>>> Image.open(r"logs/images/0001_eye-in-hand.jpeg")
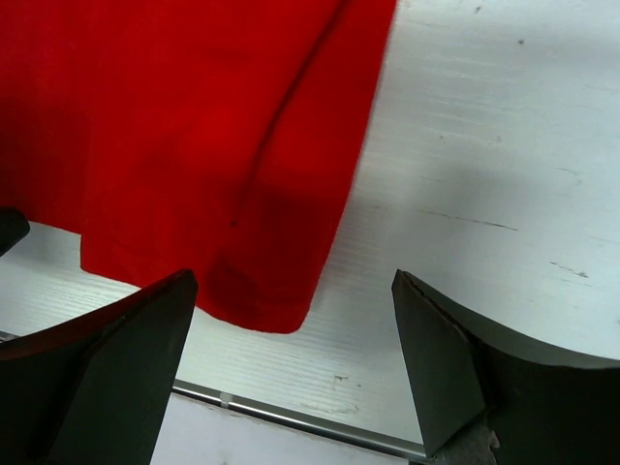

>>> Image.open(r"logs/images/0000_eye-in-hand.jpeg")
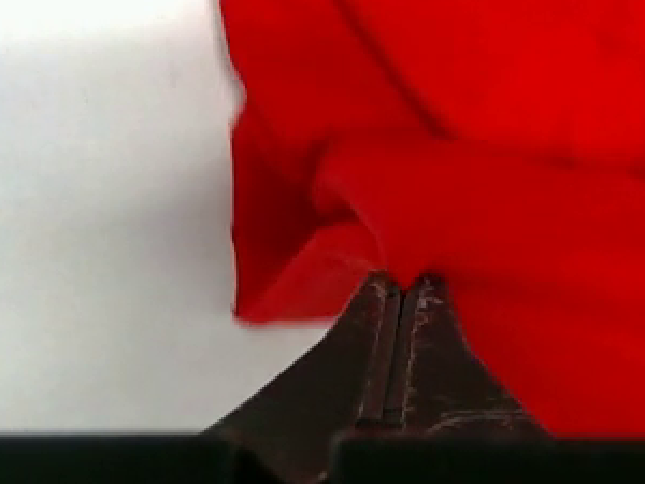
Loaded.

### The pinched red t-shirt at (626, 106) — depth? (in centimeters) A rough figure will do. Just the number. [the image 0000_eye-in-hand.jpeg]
30

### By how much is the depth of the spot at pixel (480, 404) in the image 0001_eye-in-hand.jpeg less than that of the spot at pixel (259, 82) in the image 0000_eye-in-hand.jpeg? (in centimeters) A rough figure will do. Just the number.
20

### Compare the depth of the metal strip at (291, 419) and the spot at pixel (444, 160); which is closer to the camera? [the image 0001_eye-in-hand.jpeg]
spot at pixel (444, 160)

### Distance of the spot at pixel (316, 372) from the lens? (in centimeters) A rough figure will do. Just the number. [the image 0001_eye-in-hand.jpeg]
21

